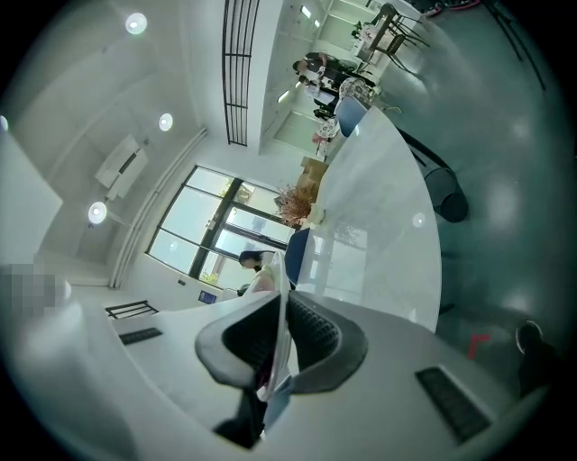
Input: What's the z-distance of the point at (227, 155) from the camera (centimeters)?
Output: That's 435.3 cm.
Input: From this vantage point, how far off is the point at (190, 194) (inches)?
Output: About 156.9 in from the camera.
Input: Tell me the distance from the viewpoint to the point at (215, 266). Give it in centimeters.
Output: Roughly 358.6 cm.
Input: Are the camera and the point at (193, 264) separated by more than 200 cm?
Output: yep
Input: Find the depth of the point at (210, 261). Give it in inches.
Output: Around 141.3 in.
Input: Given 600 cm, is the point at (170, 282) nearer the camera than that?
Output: yep
